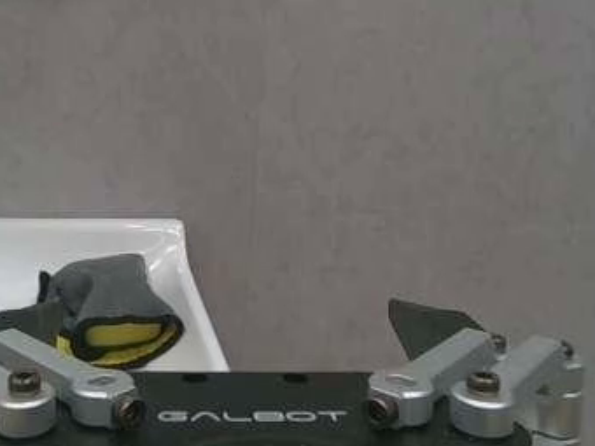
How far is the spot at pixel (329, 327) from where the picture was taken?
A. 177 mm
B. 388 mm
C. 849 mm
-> C.
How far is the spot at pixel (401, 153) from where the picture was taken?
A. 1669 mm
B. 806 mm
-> B.
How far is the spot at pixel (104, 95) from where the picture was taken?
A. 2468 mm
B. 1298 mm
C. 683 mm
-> C.
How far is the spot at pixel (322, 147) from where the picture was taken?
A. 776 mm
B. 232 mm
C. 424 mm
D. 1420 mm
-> A.
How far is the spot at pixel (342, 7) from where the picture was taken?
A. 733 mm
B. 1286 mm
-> A.
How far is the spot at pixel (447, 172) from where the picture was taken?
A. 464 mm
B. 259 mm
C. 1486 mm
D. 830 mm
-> D.
